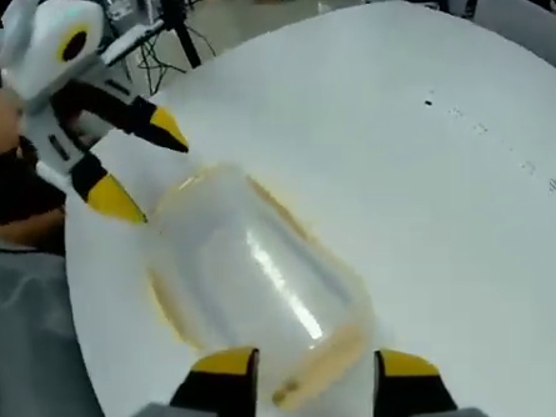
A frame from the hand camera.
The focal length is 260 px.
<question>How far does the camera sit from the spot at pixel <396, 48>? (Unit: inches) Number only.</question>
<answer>16.3</answer>
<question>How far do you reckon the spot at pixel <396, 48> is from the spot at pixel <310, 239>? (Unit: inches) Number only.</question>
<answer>17.4</answer>
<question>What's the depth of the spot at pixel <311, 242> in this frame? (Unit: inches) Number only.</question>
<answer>9.4</answer>
